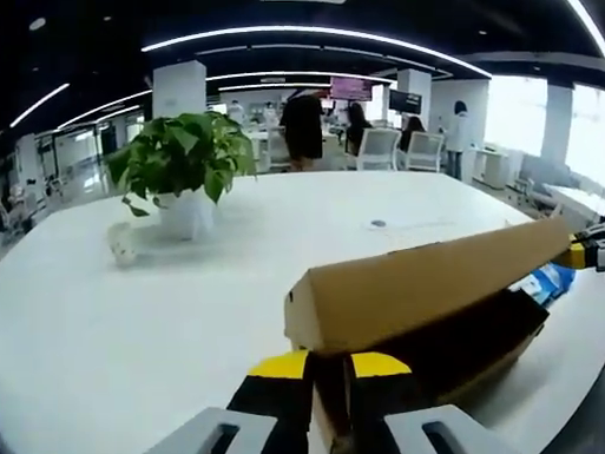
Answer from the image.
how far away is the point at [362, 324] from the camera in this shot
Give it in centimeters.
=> Maybe 9.3 centimeters.
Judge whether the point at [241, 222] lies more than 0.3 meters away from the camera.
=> yes
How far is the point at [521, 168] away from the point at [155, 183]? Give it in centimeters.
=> 526.6 centimeters or so.
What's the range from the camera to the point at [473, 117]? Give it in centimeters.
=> 455.6 centimeters from the camera.
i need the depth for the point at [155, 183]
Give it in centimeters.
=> 44.4 centimeters or so.
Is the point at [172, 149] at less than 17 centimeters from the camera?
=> no
